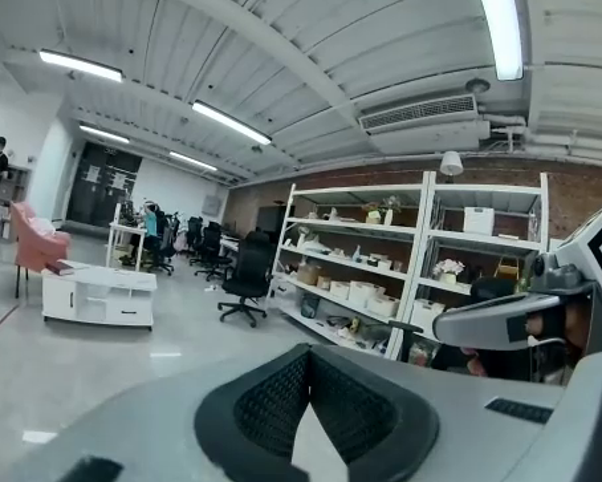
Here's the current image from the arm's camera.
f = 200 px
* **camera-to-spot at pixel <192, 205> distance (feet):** 18
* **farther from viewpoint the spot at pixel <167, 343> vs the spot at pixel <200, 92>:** spot at pixel <200, 92>
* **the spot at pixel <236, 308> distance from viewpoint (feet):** 8
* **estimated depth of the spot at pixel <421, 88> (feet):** 5
